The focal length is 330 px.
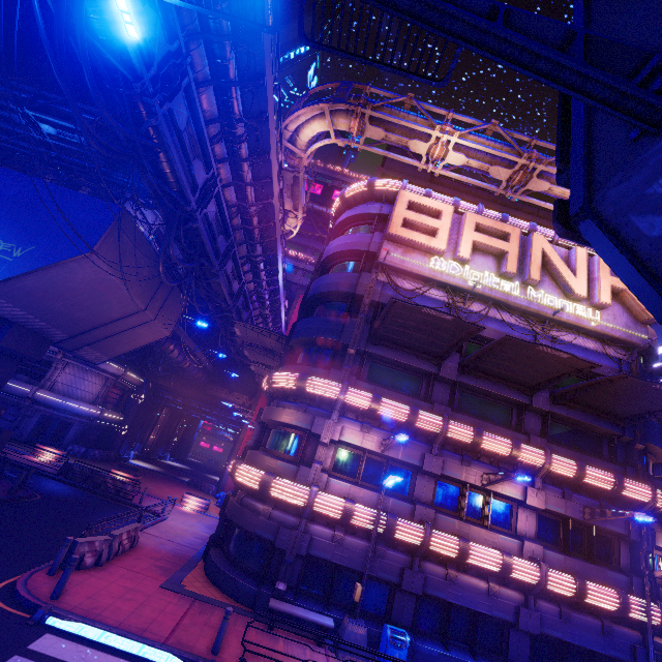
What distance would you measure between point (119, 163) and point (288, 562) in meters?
28.5

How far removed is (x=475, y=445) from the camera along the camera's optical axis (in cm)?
1539

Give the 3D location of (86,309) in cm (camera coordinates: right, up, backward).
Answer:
(-1273, 110, -1722)

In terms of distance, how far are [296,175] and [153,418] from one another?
129 feet

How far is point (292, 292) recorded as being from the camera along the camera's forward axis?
48.2 meters

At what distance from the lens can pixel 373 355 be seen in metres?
17.5

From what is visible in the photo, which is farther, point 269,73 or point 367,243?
point 367,243

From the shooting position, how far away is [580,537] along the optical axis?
15.8 metres

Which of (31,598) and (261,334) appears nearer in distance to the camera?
(31,598)

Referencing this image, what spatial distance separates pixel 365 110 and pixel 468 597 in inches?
945

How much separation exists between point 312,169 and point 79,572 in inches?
2578

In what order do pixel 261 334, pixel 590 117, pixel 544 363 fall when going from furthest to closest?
pixel 261 334 > pixel 544 363 > pixel 590 117

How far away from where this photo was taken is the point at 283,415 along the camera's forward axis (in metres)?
16.3

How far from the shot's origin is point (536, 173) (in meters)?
18.6

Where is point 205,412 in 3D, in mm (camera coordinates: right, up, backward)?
(-16718, -10801, -44031)

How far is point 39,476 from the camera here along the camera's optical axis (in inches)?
859

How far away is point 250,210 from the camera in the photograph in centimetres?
1819

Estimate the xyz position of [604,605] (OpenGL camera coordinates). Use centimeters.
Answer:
(1121, -1125, -1356)

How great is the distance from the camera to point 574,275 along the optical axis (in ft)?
61.0

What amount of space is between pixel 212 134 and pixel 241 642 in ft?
61.2

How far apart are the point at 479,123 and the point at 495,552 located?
21.8 meters

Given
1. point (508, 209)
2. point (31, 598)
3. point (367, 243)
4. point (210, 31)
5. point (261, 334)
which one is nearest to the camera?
point (31, 598)

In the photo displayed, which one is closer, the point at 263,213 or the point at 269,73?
the point at 269,73
